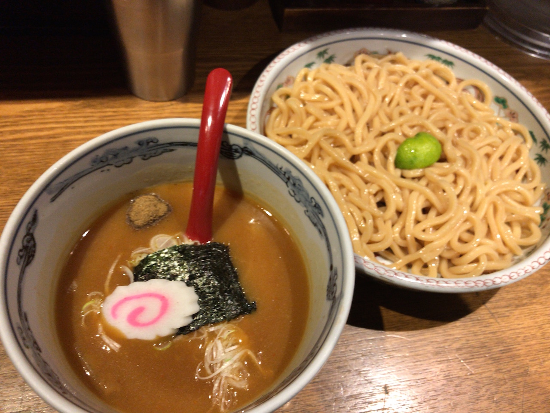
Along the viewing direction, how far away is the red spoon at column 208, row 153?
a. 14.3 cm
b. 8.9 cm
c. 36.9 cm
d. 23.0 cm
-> d
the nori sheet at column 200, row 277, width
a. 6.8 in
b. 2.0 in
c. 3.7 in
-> b
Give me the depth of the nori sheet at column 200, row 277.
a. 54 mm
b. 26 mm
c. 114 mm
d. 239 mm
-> d
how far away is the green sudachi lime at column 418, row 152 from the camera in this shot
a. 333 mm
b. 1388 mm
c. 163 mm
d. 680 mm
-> a
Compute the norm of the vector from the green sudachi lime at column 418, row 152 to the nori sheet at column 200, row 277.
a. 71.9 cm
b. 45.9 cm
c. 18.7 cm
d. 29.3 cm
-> c
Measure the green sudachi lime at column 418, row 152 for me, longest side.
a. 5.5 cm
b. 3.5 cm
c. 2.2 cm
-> b
